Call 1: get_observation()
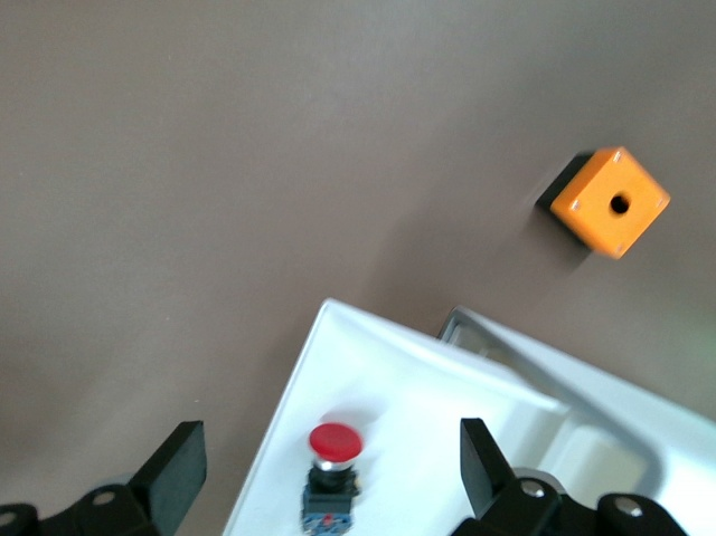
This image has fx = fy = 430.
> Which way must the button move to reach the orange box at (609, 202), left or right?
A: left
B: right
B
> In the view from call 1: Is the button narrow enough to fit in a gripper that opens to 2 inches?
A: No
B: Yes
B
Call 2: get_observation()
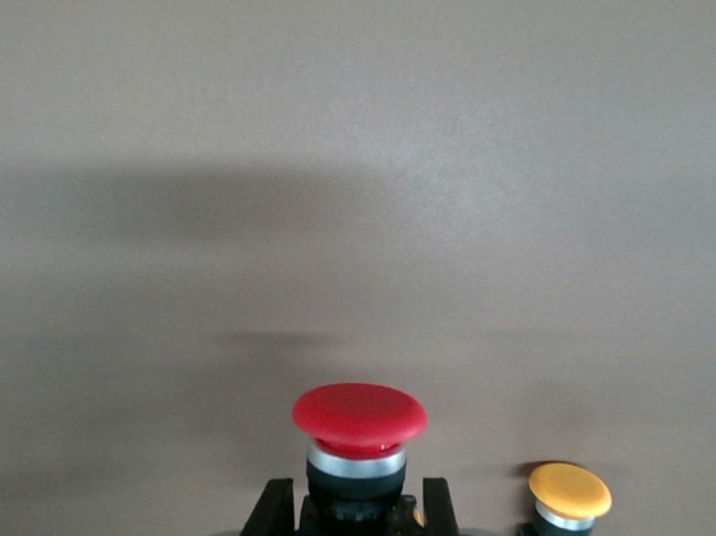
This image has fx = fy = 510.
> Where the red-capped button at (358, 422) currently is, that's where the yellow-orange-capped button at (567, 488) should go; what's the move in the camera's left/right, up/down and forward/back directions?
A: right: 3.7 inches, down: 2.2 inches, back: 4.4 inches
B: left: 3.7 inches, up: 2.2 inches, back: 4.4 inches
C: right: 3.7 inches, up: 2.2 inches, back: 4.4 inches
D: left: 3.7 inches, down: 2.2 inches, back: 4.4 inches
B
